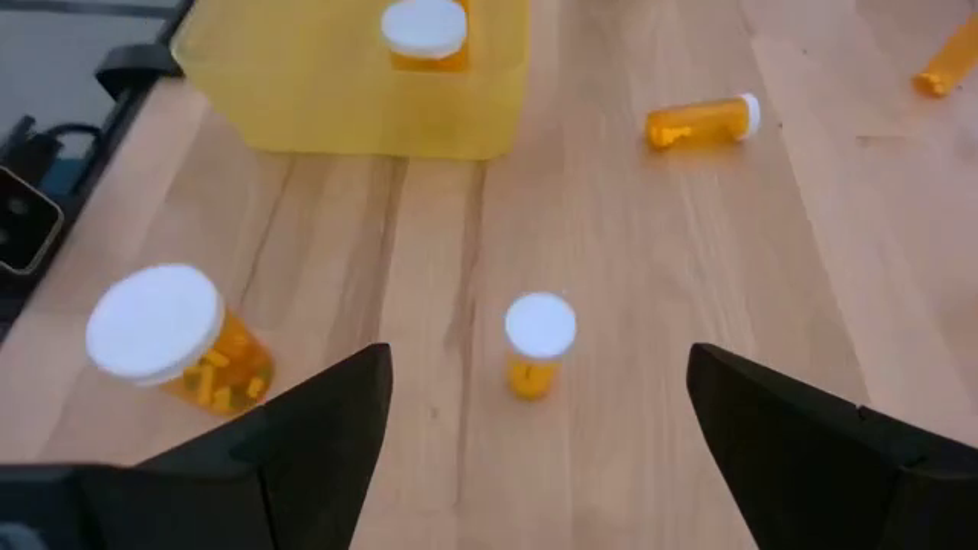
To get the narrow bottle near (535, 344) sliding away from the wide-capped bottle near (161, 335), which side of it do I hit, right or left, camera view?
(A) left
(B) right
(A)
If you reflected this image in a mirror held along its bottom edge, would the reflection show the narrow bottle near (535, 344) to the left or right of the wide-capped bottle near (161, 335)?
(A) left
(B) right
(B)
